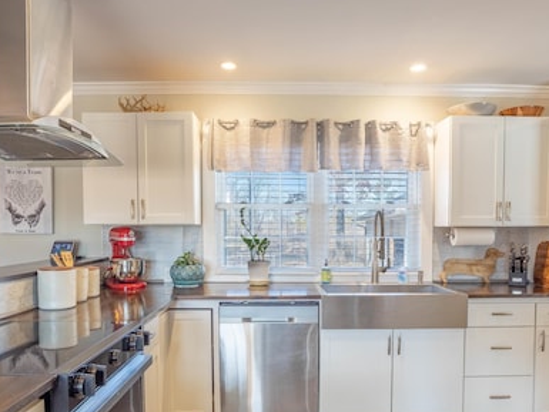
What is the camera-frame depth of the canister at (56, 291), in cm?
218.6
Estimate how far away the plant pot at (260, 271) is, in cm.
323.0
